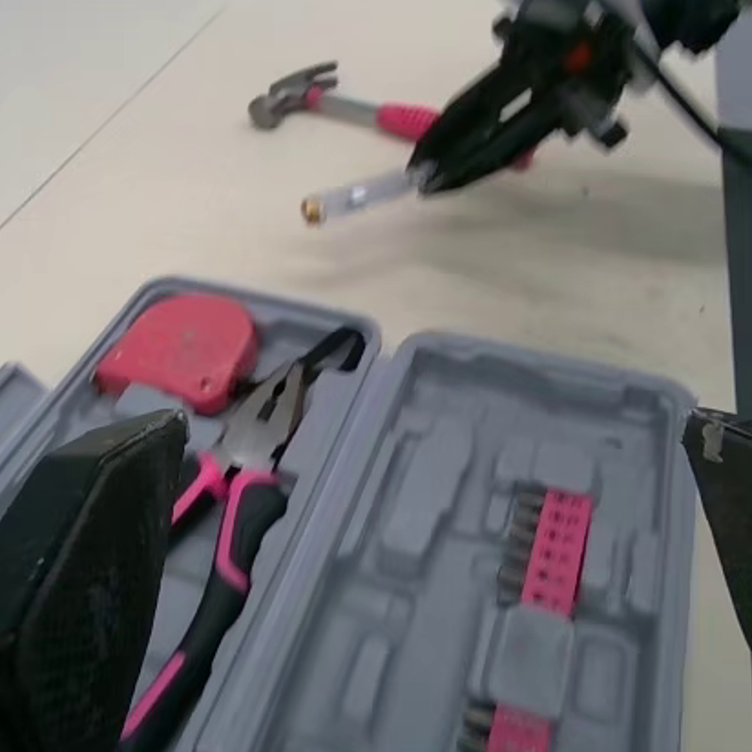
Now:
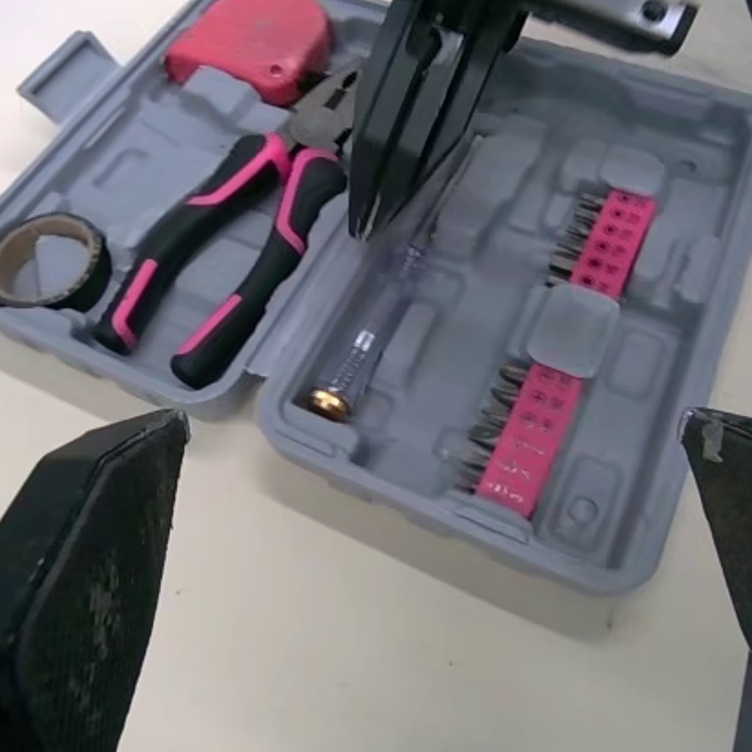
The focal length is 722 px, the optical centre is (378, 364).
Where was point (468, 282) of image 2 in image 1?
[418, 605]
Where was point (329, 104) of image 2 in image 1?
[261, 417]
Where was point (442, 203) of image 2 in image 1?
[384, 521]
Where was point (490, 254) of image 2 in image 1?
[436, 569]
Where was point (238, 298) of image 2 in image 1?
[182, 656]
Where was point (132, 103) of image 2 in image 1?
[62, 425]
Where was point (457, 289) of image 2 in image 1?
[407, 615]
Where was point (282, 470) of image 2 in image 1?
out of view
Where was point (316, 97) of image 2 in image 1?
[248, 410]
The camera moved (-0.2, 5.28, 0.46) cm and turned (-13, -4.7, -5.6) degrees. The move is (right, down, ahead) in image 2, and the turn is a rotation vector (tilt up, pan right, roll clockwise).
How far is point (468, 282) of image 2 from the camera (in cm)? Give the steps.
In image 1: (418, 605)
Lens distortion: small
Corrected for the turn = (418, 605) rotated by (13, 4.7, 5.6) degrees = (460, 440)
Parallax in y = 440 - 282 = 158 px
Pixels from centre = 440 - 364 = 76 px
Depth = (focal length × move down - pixels from centre × move ahead) / parallax = (722 × 5.28 - 76 × 0.46) / 158 = (3812.16 - 34.96) / 158 = 3777.2 / 158 = 23.9 cm
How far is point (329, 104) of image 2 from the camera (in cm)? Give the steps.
In image 1: (261, 417)
Lens distortion: small
Corrected for the turn = (261, 417) rotated by (13, 4.7, 5.6) degrees = (324, 244)
Parallax in y = 244 - 104 = 140 px
Pixels from centre = 244 - 364 = -120 px
Depth = (focal length × move down - pixels from centre × move ahead) / parallax = (722 × 5.28 - (-120) × 0.46) / 140 = (3812.16 - (-55.2)) / 140 = 3867.36 / 140 = 27.6 cm
